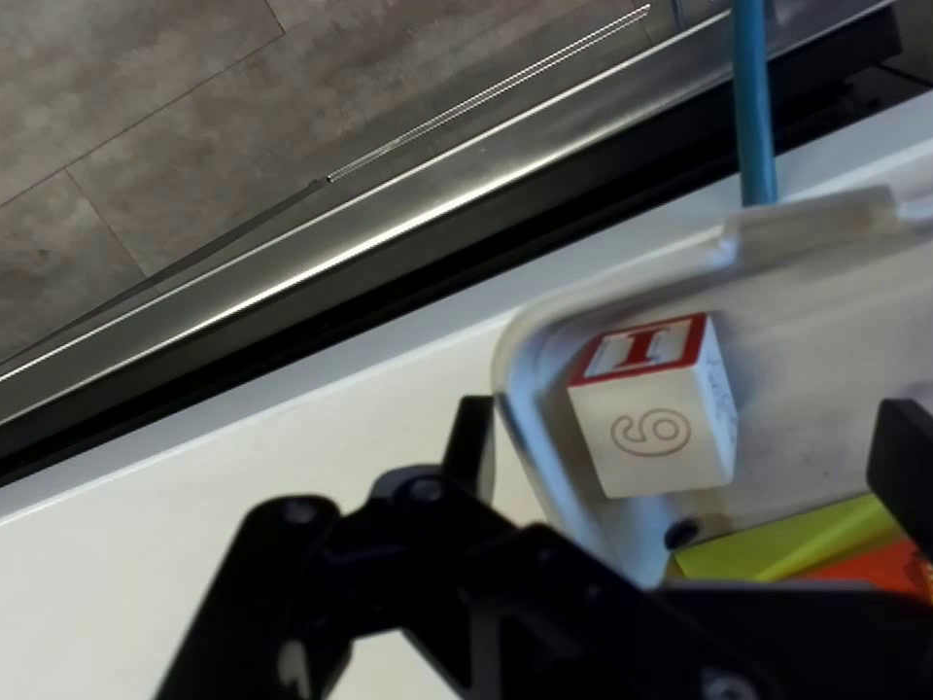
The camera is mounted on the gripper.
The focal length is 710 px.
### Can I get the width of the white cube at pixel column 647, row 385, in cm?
4 centimeters

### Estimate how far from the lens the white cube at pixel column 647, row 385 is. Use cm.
15 centimeters

